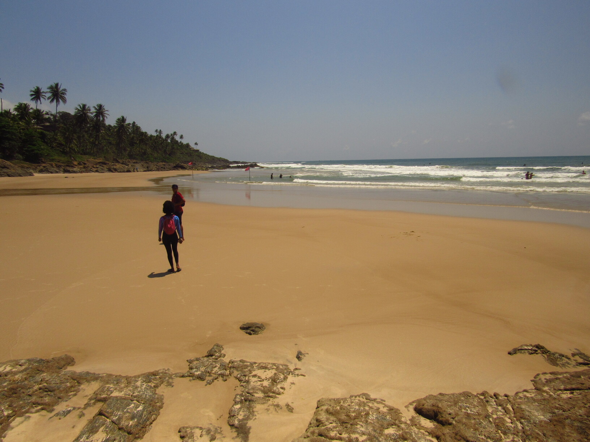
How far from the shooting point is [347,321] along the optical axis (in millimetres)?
4348

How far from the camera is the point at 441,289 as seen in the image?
5516 millimetres

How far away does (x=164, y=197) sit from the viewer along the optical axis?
66.6 feet

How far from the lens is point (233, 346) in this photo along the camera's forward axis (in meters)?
3.65

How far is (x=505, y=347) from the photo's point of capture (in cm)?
371

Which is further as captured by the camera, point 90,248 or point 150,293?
point 90,248

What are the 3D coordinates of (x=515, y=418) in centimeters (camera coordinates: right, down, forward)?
(167, 149, 234)

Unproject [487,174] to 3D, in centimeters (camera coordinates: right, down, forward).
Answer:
(2589, -629, 4156)

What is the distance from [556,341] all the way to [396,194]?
62.5ft

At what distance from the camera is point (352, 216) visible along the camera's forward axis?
41.5 feet

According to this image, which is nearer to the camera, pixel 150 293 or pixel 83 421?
pixel 83 421

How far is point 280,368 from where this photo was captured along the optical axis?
3137 millimetres

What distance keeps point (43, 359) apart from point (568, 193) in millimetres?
27987

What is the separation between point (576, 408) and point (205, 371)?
10.3 ft

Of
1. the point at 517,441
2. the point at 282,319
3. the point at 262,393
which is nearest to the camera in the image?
the point at 517,441

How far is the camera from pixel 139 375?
9.91 feet

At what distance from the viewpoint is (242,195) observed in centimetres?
2283

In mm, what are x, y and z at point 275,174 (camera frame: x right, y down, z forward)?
(-3604, -8431, 56625)

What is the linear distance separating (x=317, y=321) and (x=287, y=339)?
2.03 ft

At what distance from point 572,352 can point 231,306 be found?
4370mm

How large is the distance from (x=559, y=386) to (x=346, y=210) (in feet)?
39.6

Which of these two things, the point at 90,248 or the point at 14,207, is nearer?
the point at 90,248

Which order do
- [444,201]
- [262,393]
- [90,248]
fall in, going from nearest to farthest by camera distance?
1. [262,393]
2. [90,248]
3. [444,201]
